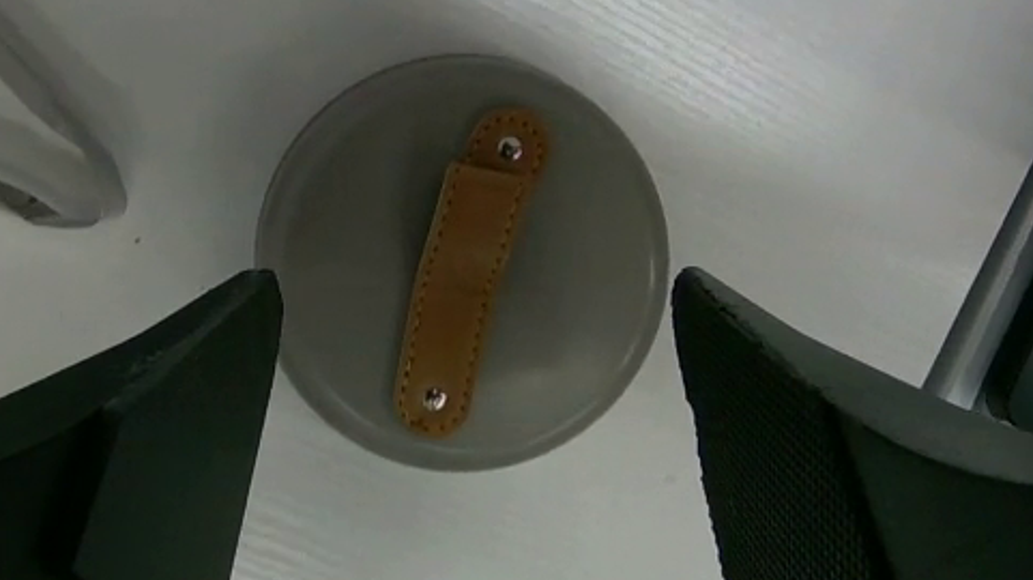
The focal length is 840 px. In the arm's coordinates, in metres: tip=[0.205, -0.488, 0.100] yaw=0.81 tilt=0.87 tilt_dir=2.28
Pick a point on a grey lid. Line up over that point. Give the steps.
Grey lid: at (355, 183)
Spot straight below the gripper: (448, 264)
Offset right in the image ≈ -0.021 m
Offset up in the image ≈ 0.020 m
Image right, in the arm's axes = (cos(yaw), sin(yaw)) = (cos(0.81), sin(0.81)) = (0.689, 0.724)
Image up, in the arm's axes = (-sin(yaw), cos(yaw)) = (-0.724, 0.689)
Move = offset right × image right + offset up × image up = -0.021 × (0.689, 0.724) + 0.020 × (-0.724, 0.689) = (-0.029, -0.001) m
Target = tip + move = (0.205, -0.488) + (-0.029, -0.001) = (0.176, -0.489) m
Length of the move = √((-0.029)² + (-0.001)²) = 0.029 m
Lined up already (within 0.02 m)? 0.029 ≥ 0.02, so no
